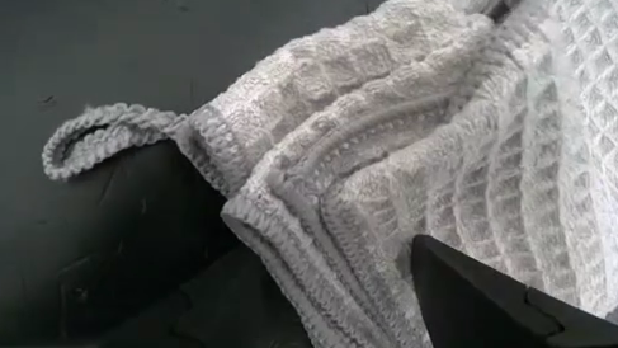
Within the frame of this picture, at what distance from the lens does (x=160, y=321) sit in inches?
2.42

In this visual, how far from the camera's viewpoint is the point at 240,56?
0.359ft

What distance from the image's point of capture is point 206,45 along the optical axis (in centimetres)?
10.6

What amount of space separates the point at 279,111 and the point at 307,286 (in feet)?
0.14

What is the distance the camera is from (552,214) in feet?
0.40

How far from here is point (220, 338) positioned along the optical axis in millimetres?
65

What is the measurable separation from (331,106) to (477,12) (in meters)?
0.06

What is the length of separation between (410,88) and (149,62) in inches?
2.60

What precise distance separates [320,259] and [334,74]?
0.149 feet

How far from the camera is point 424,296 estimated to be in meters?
0.10

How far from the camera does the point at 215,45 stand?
0.11 meters

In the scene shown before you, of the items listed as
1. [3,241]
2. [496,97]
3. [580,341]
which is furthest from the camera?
[496,97]

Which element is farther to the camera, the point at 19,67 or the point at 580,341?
the point at 19,67

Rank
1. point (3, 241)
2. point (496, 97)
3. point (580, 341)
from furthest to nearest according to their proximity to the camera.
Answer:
point (496, 97)
point (3, 241)
point (580, 341)

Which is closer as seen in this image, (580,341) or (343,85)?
(580,341)

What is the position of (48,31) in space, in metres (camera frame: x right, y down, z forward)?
(-0.060, -0.033, 0.094)

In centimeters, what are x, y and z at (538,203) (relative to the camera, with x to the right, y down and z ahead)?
(6.7, 0.9, 12.0)

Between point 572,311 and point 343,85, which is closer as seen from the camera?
point 572,311

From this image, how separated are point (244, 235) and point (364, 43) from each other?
57mm

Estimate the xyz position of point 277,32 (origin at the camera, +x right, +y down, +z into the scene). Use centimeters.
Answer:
(-0.9, -3.9, 11.3)

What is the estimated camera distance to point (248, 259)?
8.8 cm

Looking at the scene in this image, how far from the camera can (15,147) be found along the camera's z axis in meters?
0.09

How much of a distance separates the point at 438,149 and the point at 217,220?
0.06m
